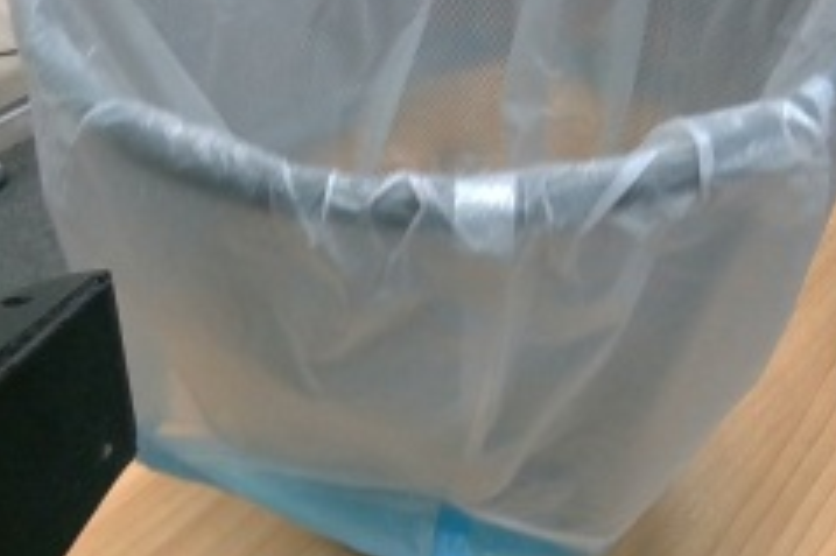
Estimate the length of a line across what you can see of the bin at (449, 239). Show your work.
Real span ≈ 18.3 cm
Opposite edges: (57, 230), (820, 230)
Apparent span = 820 - 57 = 763 px
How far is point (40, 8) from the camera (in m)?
0.182
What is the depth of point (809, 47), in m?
0.189
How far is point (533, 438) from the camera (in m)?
0.211
